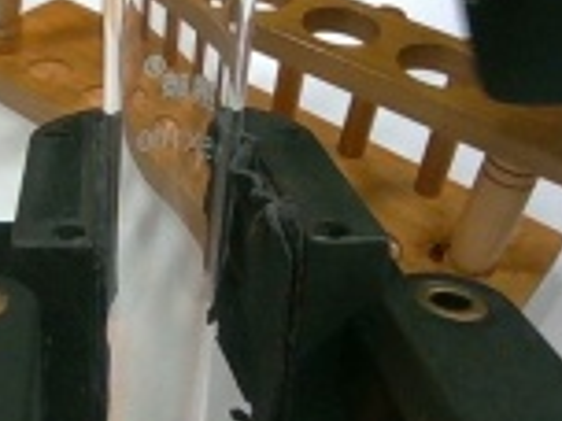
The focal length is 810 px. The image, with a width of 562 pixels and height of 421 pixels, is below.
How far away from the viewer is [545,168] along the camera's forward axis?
212mm

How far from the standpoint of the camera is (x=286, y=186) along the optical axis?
0.255ft

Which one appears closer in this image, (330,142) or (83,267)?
(83,267)

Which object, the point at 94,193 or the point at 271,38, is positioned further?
the point at 271,38

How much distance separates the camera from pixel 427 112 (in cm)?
22.1

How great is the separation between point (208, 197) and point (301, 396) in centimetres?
2.1

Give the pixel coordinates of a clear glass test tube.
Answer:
[179,168]

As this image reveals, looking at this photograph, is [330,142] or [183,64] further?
[330,142]

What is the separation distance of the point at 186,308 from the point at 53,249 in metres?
0.02

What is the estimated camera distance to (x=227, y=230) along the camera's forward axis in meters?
0.09

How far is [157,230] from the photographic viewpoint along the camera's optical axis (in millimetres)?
81

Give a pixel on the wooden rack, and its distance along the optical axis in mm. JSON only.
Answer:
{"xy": [338, 57], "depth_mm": 228}

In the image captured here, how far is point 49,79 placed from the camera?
1.053 ft

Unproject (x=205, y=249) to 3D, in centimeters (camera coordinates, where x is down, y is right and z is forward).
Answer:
(0.4, -0.8, 8.4)

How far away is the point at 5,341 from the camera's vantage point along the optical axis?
0.06m

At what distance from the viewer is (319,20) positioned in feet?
0.81

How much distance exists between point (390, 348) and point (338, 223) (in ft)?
0.04

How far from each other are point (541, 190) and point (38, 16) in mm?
221

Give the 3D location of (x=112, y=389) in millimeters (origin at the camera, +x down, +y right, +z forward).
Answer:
(21, -19, 92)
